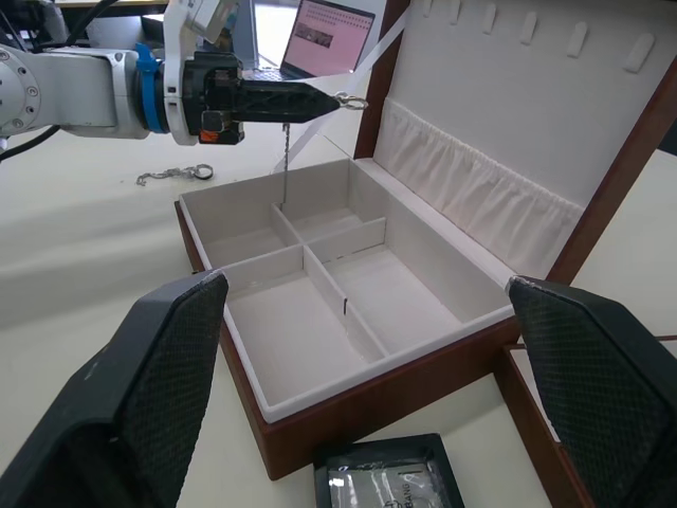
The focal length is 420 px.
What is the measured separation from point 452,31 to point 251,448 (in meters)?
0.305

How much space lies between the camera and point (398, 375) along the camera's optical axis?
0.714 ft

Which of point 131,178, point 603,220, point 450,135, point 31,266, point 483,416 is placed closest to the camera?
point 603,220

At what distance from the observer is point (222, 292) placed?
10.0 centimetres

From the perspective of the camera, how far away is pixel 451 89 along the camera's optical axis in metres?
0.301

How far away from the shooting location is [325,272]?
30.9cm

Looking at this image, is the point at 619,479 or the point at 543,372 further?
the point at 543,372

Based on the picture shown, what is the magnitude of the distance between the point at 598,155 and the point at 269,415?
0.213 m

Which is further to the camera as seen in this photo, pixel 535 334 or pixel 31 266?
pixel 31 266

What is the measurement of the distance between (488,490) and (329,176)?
10.85 inches

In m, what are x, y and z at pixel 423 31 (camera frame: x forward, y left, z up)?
(0.318, -0.069, 0.175)

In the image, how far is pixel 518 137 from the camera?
256mm

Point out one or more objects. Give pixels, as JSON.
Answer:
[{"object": "chain", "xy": [285, 159]}]

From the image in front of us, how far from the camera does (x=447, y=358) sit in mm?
233

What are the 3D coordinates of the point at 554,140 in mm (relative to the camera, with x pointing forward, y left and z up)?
(236, -127, 67)

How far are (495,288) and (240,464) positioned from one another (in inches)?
7.16

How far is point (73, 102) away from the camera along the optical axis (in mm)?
274

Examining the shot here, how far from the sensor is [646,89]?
7.53 inches
